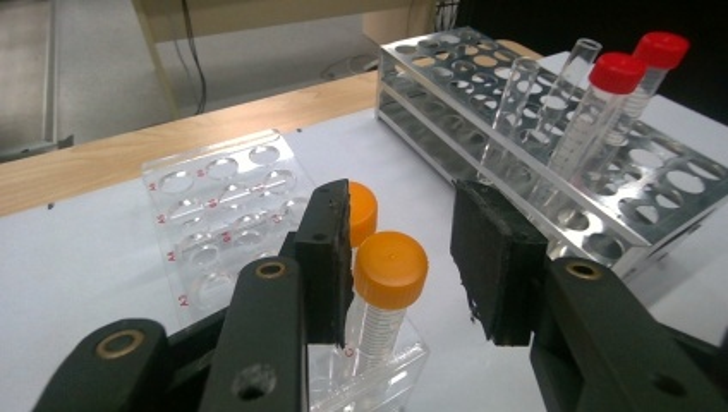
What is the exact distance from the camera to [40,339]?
20.3 cm

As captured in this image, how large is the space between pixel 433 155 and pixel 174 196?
199 mm

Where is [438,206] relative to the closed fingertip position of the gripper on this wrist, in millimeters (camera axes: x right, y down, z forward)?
(48, -1, 178)

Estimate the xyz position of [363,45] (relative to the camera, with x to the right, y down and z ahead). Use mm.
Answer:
(-4, -928, 2148)

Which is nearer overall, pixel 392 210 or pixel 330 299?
pixel 330 299

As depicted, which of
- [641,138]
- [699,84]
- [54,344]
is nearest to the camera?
[54,344]

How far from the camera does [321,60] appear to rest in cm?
198.1

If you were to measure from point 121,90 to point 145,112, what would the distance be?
0.817 ft

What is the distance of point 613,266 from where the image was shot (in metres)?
0.196

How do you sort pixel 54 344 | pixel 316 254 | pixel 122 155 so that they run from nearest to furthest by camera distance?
pixel 316 254, pixel 54 344, pixel 122 155

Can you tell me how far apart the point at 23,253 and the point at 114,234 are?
53mm

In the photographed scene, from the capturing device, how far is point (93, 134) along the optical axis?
1456 millimetres

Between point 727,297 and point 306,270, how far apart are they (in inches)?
12.03

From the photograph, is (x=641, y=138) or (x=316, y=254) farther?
(x=641, y=138)

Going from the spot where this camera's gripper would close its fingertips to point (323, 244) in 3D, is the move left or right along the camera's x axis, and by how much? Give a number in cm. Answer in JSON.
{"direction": "left", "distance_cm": 1.8}

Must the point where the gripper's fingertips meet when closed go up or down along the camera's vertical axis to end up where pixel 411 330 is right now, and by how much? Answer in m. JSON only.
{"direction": "down", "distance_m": 0.046}

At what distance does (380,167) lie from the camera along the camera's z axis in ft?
1.043

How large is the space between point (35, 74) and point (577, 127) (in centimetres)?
234.5

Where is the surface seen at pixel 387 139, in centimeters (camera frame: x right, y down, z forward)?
(2.2, -6.1, 34.5)

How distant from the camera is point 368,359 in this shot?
0.134 m

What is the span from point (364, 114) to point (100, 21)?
2646mm

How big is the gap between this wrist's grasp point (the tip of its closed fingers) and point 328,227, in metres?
0.036

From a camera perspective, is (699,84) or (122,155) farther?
(699,84)

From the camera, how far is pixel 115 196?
280 millimetres

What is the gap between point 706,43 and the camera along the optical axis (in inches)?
32.94

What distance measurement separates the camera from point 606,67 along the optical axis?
17.1cm

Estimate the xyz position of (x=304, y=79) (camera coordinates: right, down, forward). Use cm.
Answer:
(-28.9, -61.8, 182.1)
